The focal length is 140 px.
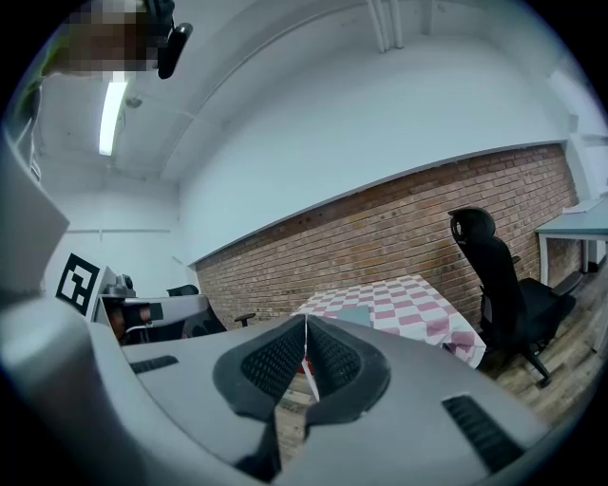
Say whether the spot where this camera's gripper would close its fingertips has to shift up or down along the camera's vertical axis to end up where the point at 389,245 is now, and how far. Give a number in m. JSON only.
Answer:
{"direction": "up", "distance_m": 0.040}

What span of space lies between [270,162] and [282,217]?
556mm

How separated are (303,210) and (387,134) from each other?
0.831 m

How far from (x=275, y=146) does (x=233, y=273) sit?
154.0 cm

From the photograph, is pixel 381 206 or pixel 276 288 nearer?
pixel 381 206

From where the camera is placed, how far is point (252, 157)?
1.311 metres

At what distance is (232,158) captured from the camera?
146.4 centimetres

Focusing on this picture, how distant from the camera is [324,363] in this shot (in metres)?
0.073

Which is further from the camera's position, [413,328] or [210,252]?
[210,252]

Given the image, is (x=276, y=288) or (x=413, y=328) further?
(x=276, y=288)

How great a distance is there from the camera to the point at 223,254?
5.847 feet

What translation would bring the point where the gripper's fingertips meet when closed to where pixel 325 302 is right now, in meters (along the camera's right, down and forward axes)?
(0.137, 0.329, 0.780)

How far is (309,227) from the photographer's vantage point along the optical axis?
1206 mm

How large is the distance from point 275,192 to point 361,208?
2.354ft

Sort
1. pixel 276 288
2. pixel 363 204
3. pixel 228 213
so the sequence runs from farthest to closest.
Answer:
pixel 228 213 → pixel 276 288 → pixel 363 204

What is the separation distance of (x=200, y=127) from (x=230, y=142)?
0.743 m

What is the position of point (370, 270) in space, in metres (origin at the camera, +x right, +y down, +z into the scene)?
(0.475, 0.196, 0.995)

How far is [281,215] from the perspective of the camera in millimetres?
1168

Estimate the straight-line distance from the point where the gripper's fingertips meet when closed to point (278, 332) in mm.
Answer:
35

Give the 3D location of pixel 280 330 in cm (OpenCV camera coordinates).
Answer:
(-1.4, 5.1, 7.6)

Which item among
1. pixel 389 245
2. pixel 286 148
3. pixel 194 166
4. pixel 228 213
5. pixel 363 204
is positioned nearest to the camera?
pixel 389 245

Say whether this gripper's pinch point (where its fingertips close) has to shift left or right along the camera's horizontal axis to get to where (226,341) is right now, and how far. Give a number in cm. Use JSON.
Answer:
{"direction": "left", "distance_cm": 3.3}

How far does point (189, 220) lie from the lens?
6.626ft

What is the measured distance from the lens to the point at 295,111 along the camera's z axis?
1.069 m

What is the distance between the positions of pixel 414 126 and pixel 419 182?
0.403m

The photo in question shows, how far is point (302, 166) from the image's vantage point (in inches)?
41.94

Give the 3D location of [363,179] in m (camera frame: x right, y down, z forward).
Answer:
(0.386, -0.425, 0.874)
